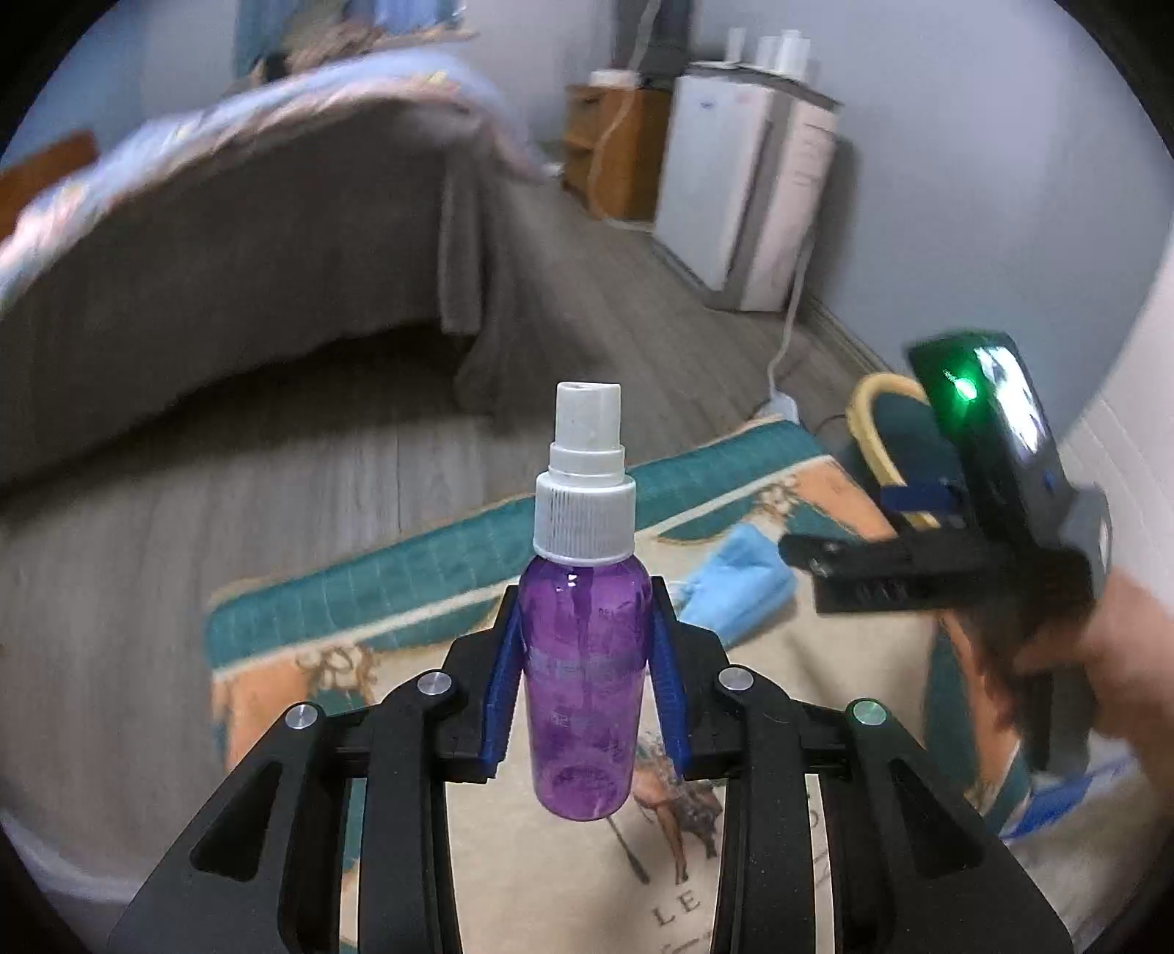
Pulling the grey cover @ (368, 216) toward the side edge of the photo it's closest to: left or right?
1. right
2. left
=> 2.
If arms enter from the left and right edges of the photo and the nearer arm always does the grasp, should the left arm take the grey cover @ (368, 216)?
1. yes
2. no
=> 1.
